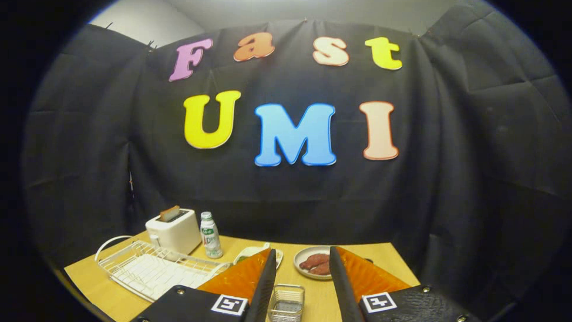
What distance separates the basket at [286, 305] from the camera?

Maybe 0.320 meters.

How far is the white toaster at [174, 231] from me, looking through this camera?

Roughly 0.516 meters from the viewpoint.

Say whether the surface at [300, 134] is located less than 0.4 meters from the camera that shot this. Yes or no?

no

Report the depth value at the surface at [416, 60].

The surface at [416, 60] sits about 0.709 meters away.

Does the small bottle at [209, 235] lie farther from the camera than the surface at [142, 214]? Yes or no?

no

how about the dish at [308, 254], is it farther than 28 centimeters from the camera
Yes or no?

yes

